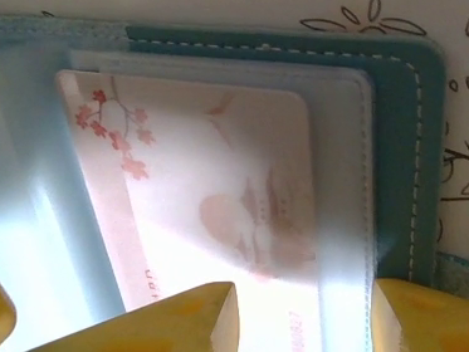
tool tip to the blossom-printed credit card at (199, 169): 1.3 inches.
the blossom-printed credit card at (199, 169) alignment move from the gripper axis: Left: 0.8 inches / up: 0.9 inches.
